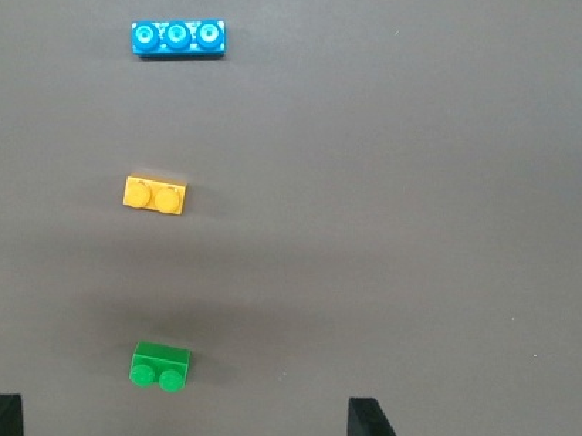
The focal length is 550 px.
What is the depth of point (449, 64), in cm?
59.7
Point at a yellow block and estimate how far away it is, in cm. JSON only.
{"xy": [159, 195], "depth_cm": 57.6}
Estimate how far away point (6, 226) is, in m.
0.627
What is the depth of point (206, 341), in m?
0.651
